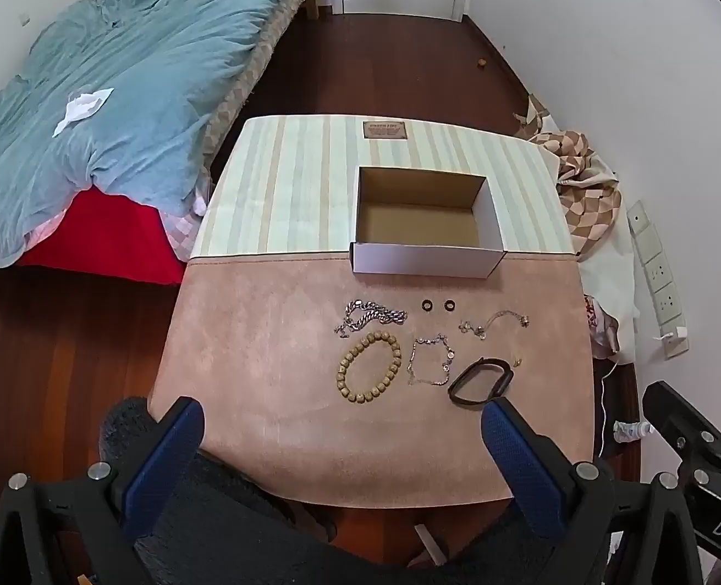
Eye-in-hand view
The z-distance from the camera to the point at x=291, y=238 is 45 cm.
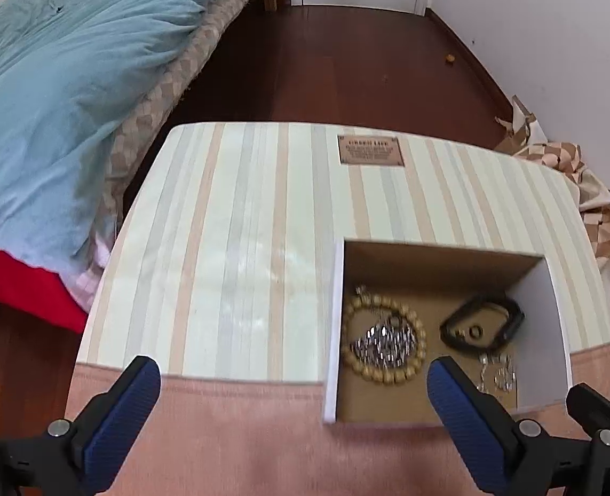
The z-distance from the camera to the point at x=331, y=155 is 36 cm.
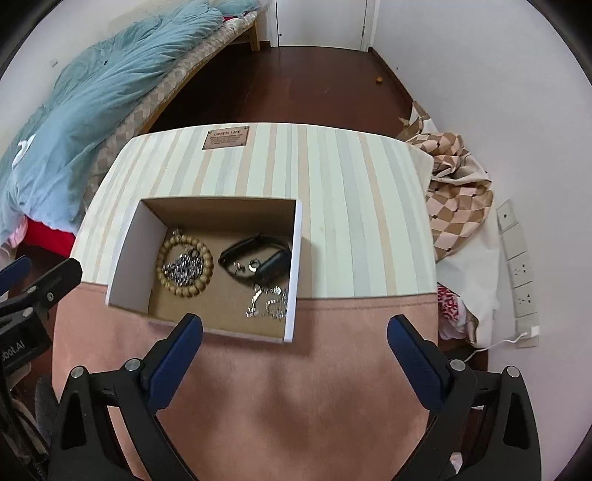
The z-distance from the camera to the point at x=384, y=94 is 114 cm.
